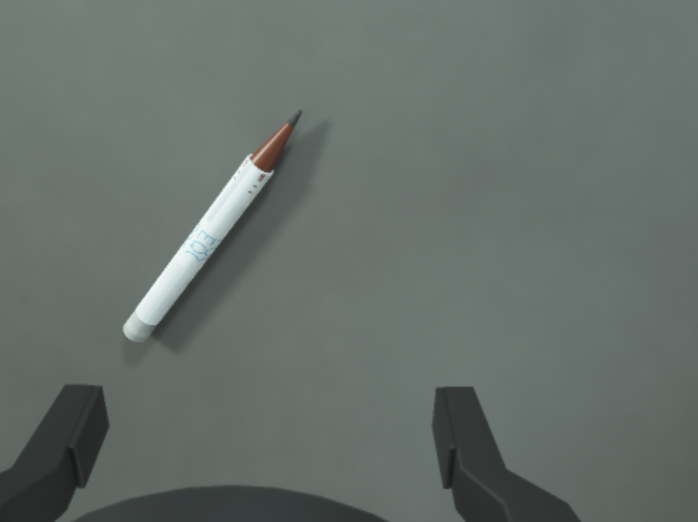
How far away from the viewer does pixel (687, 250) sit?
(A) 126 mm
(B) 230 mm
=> B
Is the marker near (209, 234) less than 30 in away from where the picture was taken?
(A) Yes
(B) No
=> A
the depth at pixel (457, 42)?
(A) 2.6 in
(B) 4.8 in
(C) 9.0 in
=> C
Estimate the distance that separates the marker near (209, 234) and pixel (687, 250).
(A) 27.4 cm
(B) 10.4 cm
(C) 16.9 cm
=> C
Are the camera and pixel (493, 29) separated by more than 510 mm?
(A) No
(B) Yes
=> A
